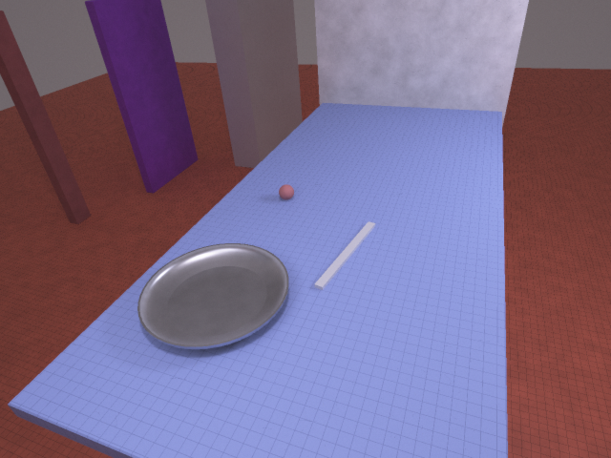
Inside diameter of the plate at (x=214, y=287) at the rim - 22.7 cm
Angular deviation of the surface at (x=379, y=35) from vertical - 0°
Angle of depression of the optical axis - 34°
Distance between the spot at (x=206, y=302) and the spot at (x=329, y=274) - 20.3 cm
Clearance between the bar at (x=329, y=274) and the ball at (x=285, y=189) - 18.6 cm
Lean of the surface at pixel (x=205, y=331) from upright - 89°
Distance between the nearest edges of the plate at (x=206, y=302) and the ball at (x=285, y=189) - 19.1 cm
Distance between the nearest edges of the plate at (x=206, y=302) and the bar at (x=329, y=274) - 4.3 cm
